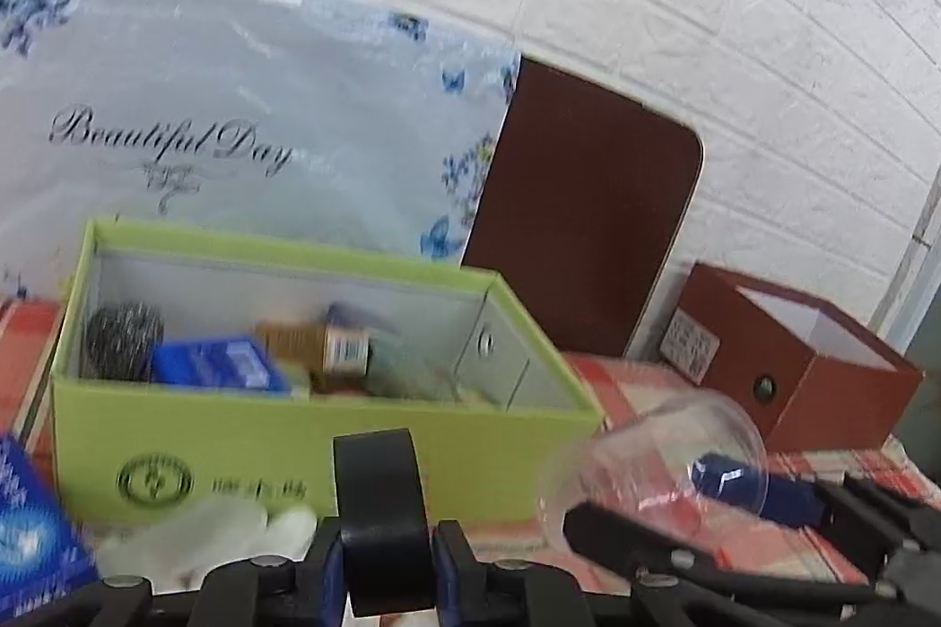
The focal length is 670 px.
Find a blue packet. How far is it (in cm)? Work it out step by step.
Position in the image: (233, 361)
Endpoints: (151, 357), (274, 366)
Size in the image = √((274 − 151)² + (366 − 357)²) = 123 px
Real size ≈ 5.9 cm
Depth = focal length × real size ÷ size in the image = 670 × 5.9 ÷ 123 = 32.1 cm
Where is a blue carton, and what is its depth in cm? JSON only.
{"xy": [14, 552], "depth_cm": 23.0}
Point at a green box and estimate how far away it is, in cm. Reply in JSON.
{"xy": [139, 451], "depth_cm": 27.6}
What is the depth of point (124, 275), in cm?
38.4
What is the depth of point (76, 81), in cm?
37.8
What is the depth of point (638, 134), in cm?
51.4
